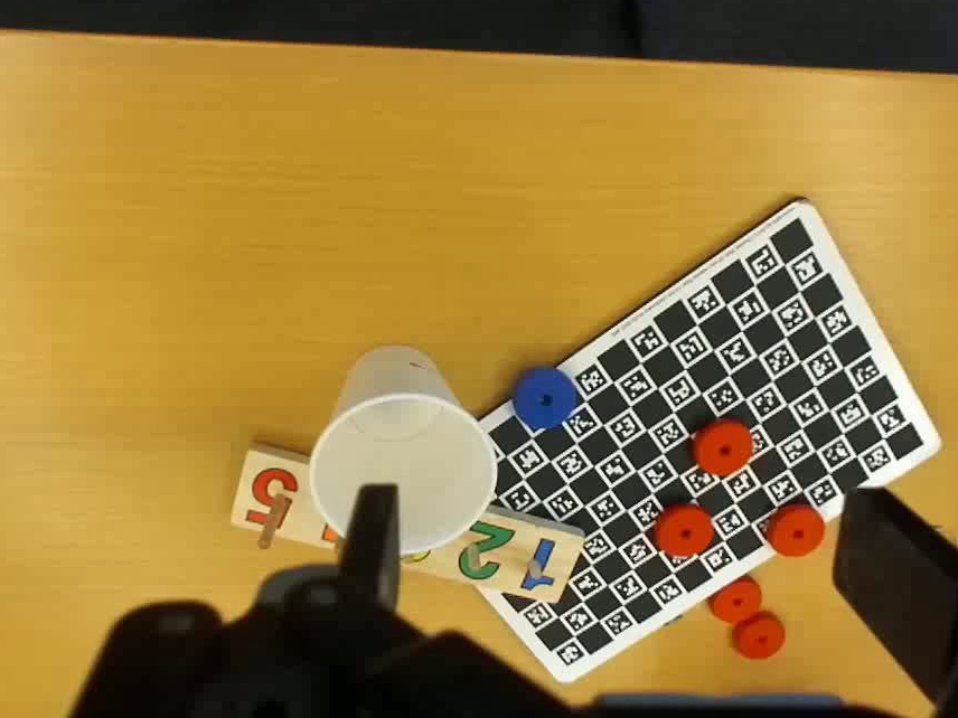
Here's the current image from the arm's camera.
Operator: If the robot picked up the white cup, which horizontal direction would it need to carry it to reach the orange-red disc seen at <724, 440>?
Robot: Right
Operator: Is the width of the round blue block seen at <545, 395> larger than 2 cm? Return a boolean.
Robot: True
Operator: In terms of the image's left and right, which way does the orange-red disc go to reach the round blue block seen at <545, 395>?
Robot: Left
